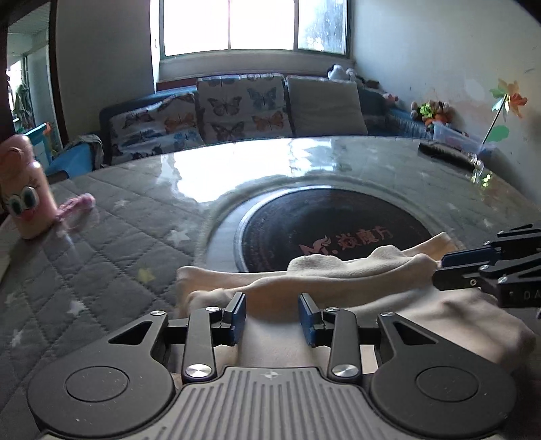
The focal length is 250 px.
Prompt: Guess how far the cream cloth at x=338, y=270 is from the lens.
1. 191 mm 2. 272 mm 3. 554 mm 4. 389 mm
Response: 1

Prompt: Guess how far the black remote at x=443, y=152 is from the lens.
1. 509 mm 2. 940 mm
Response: 1

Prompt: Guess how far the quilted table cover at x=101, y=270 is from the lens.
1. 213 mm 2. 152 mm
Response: 1

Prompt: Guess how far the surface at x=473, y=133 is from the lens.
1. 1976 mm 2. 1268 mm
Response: 2

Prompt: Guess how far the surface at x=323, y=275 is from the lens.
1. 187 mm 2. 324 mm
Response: 1

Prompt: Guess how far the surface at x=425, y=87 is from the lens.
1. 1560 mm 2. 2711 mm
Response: 1

